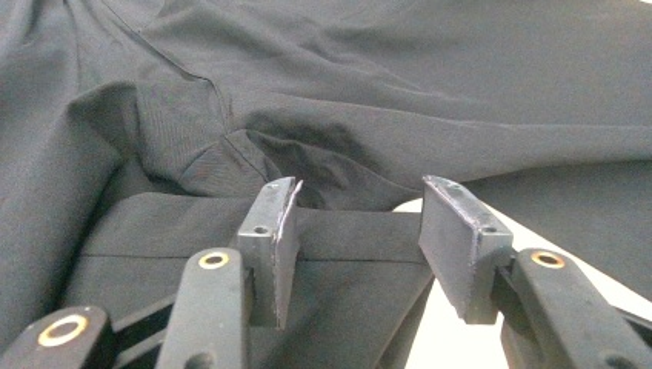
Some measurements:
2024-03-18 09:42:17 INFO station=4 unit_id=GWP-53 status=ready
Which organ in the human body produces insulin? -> The pancreas
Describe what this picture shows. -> A two-fingered gripper is positioned over a dark, wrinkled piece of cloth with seams, lying on a white surface.
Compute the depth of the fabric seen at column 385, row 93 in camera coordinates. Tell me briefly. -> About 0.196 m.
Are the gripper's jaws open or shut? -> The gripper's jaws are open.
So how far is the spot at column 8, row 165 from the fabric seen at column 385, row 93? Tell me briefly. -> Straight line: 0.199 m.
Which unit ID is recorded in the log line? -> The unit ID recorded is GWP-53.
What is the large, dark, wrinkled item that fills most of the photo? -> It is a piece of dark fabric, likely a garment.
